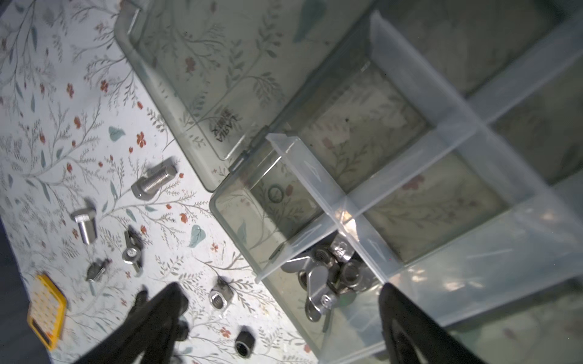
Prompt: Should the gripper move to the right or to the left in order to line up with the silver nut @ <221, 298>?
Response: Left

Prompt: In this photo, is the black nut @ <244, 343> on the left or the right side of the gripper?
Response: Left

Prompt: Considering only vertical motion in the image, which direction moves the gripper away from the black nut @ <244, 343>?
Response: Up

